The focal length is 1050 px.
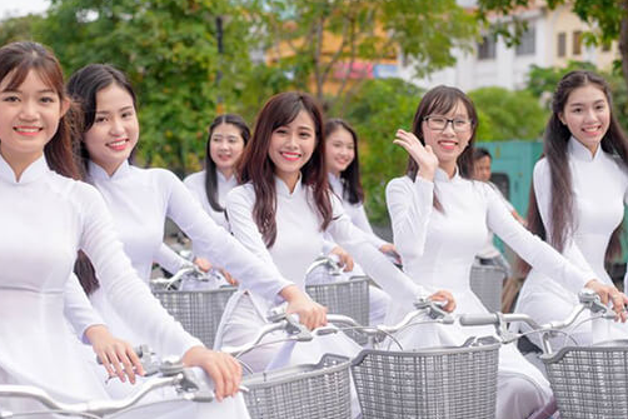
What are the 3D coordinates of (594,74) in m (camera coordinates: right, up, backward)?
(1.37, 0.66, -5.18)

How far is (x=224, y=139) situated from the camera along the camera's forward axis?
729cm

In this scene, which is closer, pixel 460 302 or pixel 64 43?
pixel 460 302

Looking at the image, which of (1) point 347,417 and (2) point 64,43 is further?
(2) point 64,43

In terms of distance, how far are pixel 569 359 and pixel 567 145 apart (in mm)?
1793

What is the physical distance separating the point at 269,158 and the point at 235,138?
250cm

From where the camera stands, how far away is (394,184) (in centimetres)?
476

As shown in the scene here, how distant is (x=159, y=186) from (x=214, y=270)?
5.85 ft

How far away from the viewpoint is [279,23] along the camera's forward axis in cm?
1541

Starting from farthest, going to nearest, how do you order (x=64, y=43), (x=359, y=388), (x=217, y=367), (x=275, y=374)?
(x=64, y=43) > (x=359, y=388) > (x=275, y=374) > (x=217, y=367)

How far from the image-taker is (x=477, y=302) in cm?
475

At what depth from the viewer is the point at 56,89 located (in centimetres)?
307

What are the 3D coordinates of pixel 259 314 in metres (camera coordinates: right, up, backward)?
(-0.23, -0.44, -4.44)

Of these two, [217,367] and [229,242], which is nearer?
[217,367]

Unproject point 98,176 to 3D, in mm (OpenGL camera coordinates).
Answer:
(-920, 139, -4470)

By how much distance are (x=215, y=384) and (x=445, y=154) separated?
246cm

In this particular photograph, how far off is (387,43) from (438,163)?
10.9 m

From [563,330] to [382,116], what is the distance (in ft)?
33.7

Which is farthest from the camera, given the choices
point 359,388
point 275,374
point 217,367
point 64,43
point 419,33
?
point 64,43

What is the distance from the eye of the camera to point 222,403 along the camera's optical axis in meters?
2.61

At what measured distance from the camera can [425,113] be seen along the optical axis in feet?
16.0

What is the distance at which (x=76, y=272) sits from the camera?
13.1ft

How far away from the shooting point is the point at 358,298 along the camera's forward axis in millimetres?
6080
